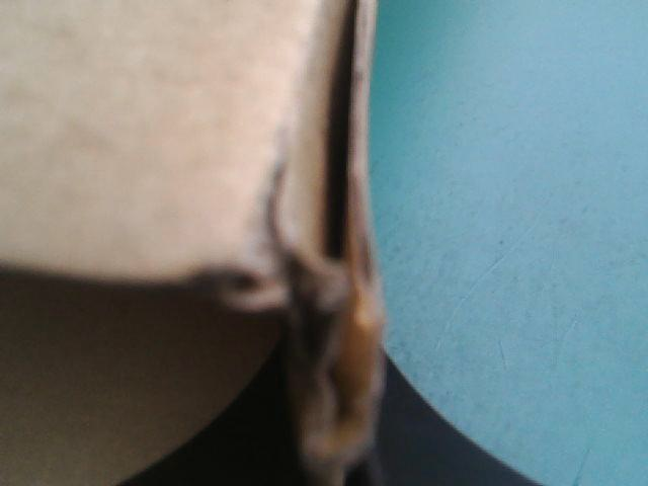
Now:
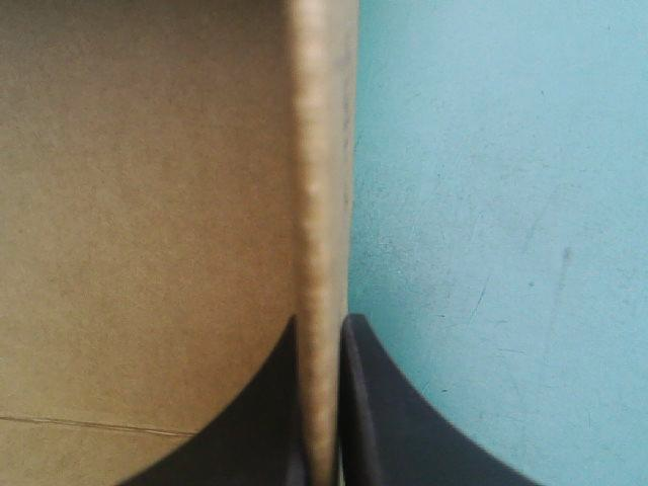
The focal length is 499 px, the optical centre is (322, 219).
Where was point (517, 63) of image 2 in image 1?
[629, 101]
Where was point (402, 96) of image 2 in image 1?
[450, 116]
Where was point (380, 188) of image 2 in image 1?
[398, 241]
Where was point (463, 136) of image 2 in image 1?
[543, 185]
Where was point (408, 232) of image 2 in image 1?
[439, 321]
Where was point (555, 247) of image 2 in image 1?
out of view
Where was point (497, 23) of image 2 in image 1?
[598, 49]
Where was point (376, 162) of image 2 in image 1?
[397, 200]
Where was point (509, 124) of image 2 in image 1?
[620, 180]
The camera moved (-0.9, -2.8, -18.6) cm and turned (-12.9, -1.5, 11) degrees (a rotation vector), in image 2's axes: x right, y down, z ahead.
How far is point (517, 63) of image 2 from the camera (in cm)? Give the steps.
Match in image 1: (629, 101)
Lens distortion: small
With the camera's turn undone = (629, 101) rotated by (12.9, 1.5, -11) degrees = (636, -97)
Disparity in y = -97 - 63 = -160 px
Pixels from centre = -97 - 219 = -316 px
Depth = (focal length * move down - pixels from centre * move ahead) / disparity = (499 * (-2.8) - (-316) * (-18.6)) / (-160) = (-1397.2 - 5877.6) / (-160) = -7274.8 / (-160) = 45.5 cm
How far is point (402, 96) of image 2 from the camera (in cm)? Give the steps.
Match in image 1: (450, 116)
Lens distortion: small
With the camera's turn undone = (450, 116) rotated by (12.9, 1.5, -11) degrees = (440, -36)
Disparity in y = -36 - 96 = -132 px
Pixels from centre = -36 - 219 = -255 px
Depth = (focal length * move down - pixels from centre * move ahead) / disparity = (499 * (-2.8) - (-255) * (-18.6)) / (-132) = (-1397.2 - 4743) / (-132) = -6140.2 / (-132) = 46.5 cm
